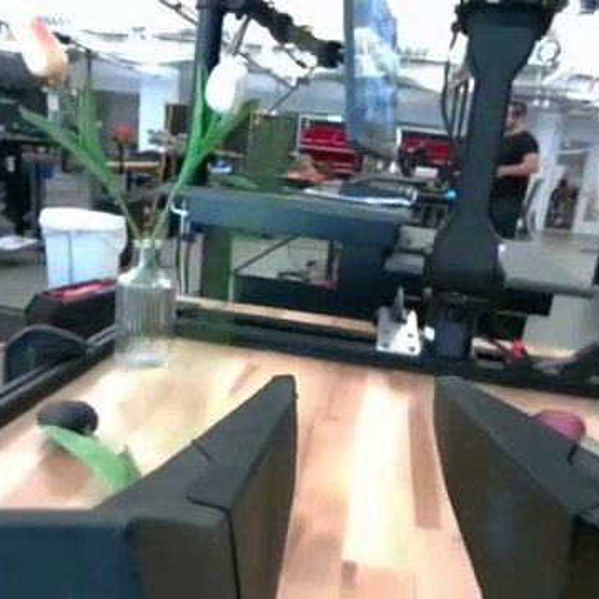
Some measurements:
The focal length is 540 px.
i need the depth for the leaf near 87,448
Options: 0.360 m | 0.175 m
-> 0.360 m
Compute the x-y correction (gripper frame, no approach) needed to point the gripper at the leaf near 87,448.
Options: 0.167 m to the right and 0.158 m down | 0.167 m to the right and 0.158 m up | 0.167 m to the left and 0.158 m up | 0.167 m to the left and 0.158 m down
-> 0.167 m to the left and 0.158 m down
